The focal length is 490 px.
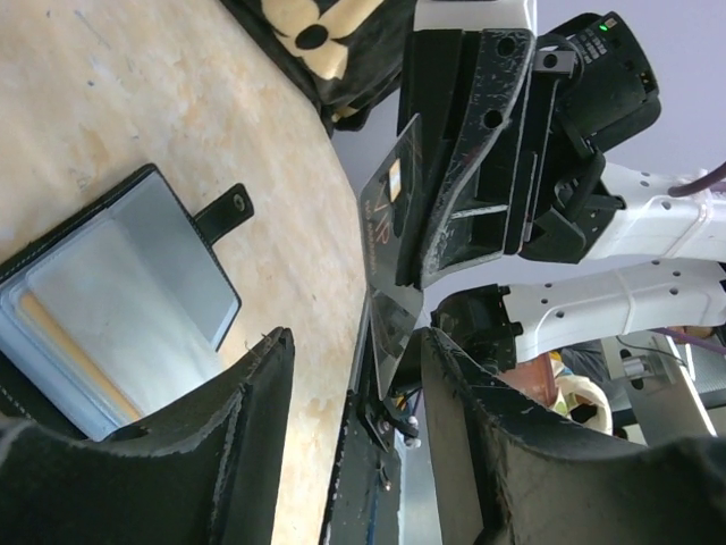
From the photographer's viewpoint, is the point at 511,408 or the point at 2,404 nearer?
the point at 511,408

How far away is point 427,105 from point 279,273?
21.9 cm

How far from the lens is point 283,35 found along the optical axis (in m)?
0.496

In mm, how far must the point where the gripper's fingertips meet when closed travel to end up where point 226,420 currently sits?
75

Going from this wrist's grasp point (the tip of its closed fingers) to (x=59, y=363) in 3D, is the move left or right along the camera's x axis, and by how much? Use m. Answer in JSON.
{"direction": "left", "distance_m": 0.109}

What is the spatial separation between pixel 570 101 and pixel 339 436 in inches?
11.83

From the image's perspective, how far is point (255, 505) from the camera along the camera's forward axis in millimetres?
90

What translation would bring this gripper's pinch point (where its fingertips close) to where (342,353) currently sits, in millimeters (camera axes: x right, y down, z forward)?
(-18, 58, 321)

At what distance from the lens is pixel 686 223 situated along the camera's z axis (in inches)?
14.36

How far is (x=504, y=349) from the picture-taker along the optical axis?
46.5cm

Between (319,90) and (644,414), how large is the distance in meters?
0.928

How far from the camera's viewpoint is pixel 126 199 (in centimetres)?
23.9

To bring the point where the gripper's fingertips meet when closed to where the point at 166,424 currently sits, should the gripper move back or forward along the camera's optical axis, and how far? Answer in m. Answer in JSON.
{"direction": "back", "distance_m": 0.075}

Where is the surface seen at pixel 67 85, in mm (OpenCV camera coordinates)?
(-145, -92, 236)

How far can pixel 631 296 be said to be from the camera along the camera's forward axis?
44.9 cm

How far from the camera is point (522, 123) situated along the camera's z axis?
0.223 metres

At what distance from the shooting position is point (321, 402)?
1.297 ft

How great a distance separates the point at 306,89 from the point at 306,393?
0.393 metres

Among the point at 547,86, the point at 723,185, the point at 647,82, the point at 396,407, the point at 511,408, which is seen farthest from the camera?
the point at 396,407

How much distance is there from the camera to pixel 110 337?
201 mm

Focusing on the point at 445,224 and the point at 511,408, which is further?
the point at 445,224

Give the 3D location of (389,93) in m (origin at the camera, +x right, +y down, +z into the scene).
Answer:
(0.036, -0.250, 0.686)

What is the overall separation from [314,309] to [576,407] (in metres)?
0.664

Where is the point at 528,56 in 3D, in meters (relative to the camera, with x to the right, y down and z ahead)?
(0.070, -0.091, 0.207)

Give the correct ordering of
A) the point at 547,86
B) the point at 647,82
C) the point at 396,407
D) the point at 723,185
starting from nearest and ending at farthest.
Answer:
the point at 547,86, the point at 647,82, the point at 723,185, the point at 396,407

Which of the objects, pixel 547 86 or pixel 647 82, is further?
pixel 647 82

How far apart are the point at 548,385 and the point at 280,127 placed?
0.648 meters
